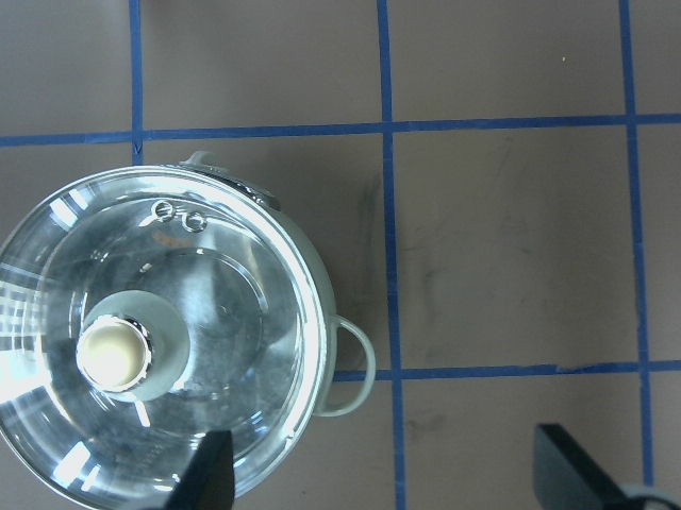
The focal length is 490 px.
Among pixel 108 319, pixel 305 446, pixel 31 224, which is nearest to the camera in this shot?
pixel 108 319

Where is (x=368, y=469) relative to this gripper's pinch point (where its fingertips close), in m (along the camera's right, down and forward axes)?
(0.010, 0.148, 0.309)

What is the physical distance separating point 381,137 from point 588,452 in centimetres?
36.1

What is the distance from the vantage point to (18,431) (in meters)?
0.341

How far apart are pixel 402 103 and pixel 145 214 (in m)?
0.257

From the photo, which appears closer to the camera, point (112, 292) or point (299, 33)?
point (112, 292)

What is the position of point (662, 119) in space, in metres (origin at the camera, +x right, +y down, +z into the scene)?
(0.305, -0.128, 0.473)

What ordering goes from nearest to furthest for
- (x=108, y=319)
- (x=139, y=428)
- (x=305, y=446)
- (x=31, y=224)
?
(x=108, y=319), (x=31, y=224), (x=139, y=428), (x=305, y=446)

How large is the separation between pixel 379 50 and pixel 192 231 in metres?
0.253

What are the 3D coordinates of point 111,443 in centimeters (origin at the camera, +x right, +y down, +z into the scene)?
(-17.7, 14.5, 36.9)

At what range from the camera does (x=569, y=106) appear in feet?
1.552

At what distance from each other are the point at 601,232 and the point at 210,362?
1.237 feet

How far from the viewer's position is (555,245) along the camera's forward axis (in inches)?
18.55

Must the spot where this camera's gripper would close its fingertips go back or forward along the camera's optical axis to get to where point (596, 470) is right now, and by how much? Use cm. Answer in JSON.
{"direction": "back", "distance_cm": 4.3}

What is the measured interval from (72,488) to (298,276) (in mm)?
216

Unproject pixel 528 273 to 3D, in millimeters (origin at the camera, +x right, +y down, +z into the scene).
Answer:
(174, 21, 471)

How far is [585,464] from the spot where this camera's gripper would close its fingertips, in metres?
0.063

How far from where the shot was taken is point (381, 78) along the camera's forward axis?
47.4cm

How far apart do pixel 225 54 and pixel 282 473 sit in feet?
1.334

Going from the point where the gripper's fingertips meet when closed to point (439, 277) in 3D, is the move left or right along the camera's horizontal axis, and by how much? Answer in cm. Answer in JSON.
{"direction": "right", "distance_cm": 7.8}

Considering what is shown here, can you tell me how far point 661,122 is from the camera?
47.3 centimetres

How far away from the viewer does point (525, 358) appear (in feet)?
1.541

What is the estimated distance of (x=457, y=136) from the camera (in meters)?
0.473

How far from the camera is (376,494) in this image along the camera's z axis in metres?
0.468

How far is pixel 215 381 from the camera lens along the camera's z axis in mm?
386

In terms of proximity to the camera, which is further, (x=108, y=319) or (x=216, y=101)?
(x=216, y=101)

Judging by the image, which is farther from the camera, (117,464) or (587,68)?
(587,68)
